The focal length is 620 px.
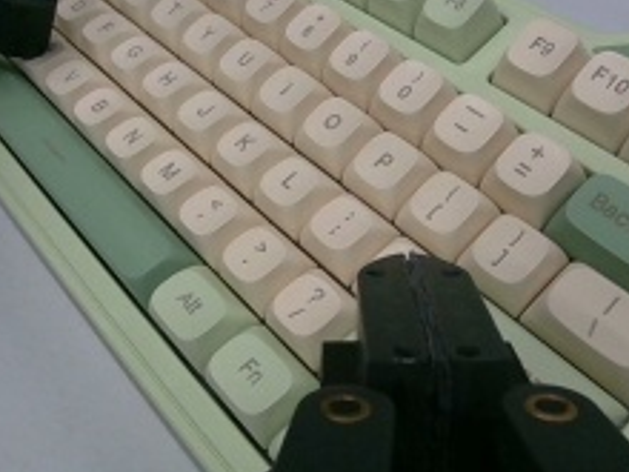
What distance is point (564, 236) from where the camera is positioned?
5.03 inches

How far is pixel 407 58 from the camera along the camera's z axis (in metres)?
0.169

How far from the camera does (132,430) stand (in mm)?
160

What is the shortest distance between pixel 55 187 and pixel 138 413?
66 mm

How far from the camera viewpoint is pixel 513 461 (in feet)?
0.198

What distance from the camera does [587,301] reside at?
119 millimetres

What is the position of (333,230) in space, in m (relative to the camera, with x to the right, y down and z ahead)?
(0.004, -0.001, 0.143)

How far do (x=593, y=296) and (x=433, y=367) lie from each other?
0.208ft

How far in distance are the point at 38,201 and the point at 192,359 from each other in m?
0.075

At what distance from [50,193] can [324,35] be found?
87 millimetres

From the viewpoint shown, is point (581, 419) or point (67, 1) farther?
point (67, 1)

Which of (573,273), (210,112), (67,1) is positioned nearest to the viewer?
(573,273)

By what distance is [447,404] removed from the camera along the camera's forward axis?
0.071m

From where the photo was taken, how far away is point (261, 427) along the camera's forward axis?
12.5 centimetres

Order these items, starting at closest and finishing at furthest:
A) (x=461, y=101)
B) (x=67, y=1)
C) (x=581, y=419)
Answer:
1. (x=581, y=419)
2. (x=461, y=101)
3. (x=67, y=1)

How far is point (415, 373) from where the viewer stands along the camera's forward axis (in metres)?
0.071

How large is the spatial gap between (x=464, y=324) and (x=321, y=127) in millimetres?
93

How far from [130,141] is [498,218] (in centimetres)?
10.2

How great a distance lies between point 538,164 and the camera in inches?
5.31

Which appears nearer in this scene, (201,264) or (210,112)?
(201,264)

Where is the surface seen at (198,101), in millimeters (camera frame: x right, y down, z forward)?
(-32, -37, 177)

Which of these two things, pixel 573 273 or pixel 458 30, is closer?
pixel 573 273

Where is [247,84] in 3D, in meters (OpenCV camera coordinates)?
(-0.018, -0.042, 0.176)
